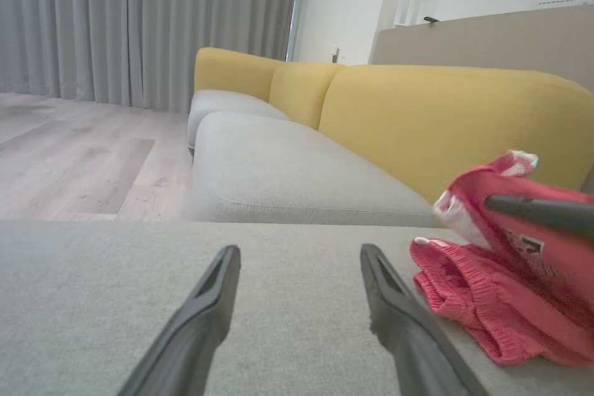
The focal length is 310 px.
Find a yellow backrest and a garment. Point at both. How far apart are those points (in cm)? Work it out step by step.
Yellow backrest: at (430, 120), depth ≈ 84.7 cm
Garment: at (530, 286), depth ≈ 23.9 cm
Difference in the image plane ≈ 39.5 cm
Depth difference = 84.7 - 23.9 = 60.8 cm
Total distance = √(difference in the image plane² + depth difference²) = √(39.5² + 60.8²) = 72.5 cm
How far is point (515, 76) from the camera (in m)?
0.672
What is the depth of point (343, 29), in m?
2.066
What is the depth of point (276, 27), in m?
3.216
